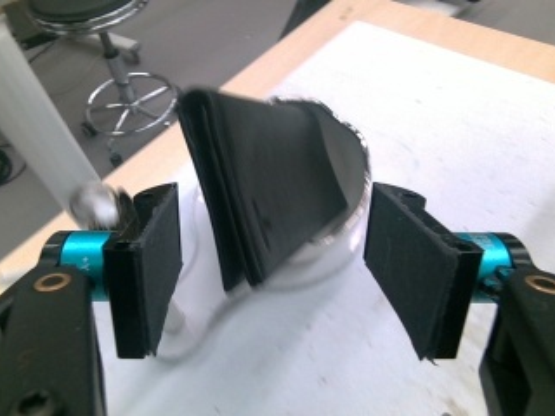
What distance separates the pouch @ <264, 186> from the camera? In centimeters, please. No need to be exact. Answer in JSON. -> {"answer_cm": 19}
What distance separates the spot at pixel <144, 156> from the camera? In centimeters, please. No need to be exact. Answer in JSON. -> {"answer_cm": 44}
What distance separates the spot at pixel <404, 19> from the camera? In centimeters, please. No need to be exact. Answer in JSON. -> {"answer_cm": 58}
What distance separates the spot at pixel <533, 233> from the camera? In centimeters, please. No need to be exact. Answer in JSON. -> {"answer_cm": 36}
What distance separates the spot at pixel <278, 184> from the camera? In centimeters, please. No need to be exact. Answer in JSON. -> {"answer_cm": 21}
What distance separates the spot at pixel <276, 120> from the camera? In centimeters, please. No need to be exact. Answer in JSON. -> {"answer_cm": 23}
